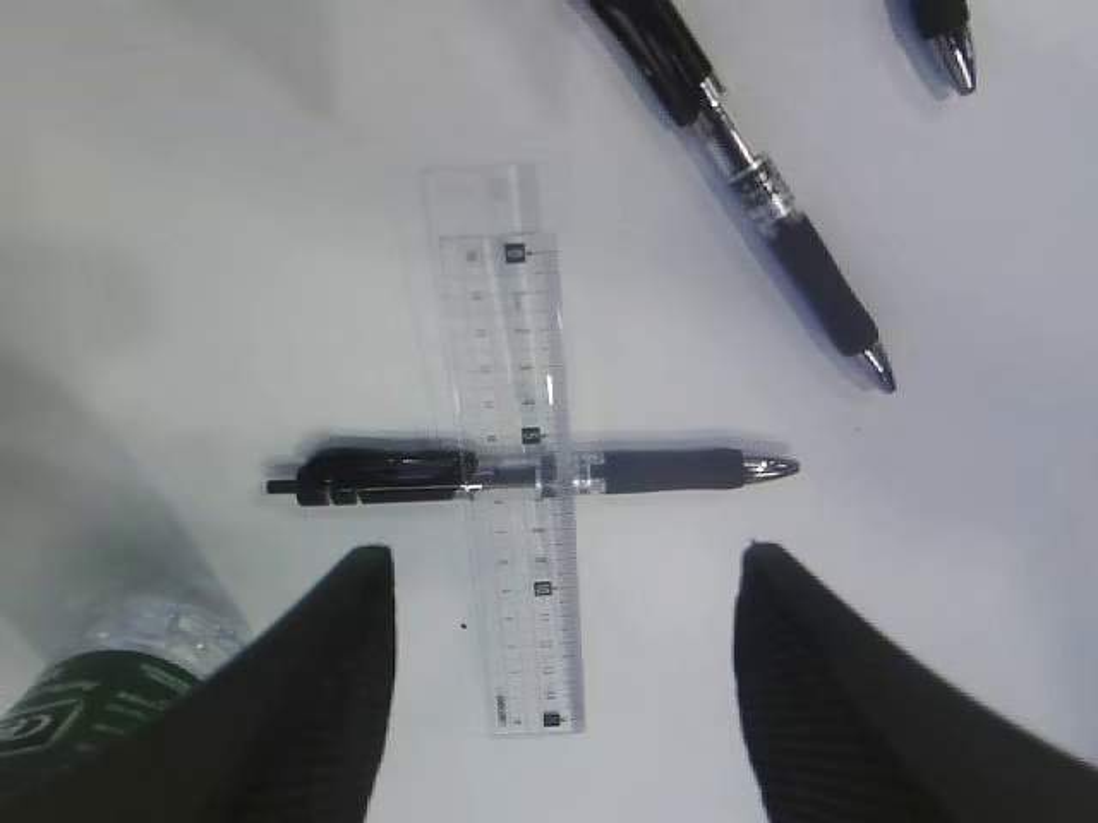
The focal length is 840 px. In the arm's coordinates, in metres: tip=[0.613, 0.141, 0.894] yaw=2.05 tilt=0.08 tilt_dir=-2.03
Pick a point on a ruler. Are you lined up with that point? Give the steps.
Ruler: at (501, 278)
Spot straight below the gripper: (582, 373)
Offset right in the picture ~ -0.022 m
Offset up in the picture ~ 0.026 m
Picture right, in the arm's axes = (cos(yaw), sin(yaw)) = (cos(2.05), sin(2.05)) = (-0.461, 0.887)
Picture up, in the arm's axes = (-sin(yaw), cos(yaw)) = (-0.887, -0.461)
Move = offset right * picture right + offset up * picture up = -0.022 * (-0.461, 0.887) + 0.026 * (-0.887, -0.461) = (-0.013, -0.032) m
Target = tip + move = (0.613, 0.141) + (-0.013, -0.032) = (0.600, 0.109) m
Distance to move = sqrt((-0.013)**2 + (-0.032)**2) = 0.035 m
Lined up (within 0.02 m)? 0.035 >= 0.02, so no
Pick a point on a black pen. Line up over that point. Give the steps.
Black pen: at (947, 26)
Spot straight below the gripper: (582, 373)
Offset right in the picture ~ 0.083 m
Offset up in the picture ~ 0.088 m
Picture right, in the arm's axes = (cos(yaw), sin(yaw)) = (cos(2.05), sin(2.05)) = (-0.461, 0.887)
Picture up, in the arm's axes = (-sin(yaw), cos(yaw)) = (-0.887, -0.461)
Move = offset right * picture right + offset up * picture up = 0.083 * (-0.461, 0.887) + 0.088 * (-0.887, -0.461) = (-0.116, 0.033) m
Target = tip + move = (0.613, 0.141) + (-0.116, 0.033) = (0.497, 0.174) m
Distance to move = sqrt((-0.116)**2 + 0.033**2) = 0.121 m
Lined up before the move (within 0.02 m)? 0.121 >= 0.02, so no
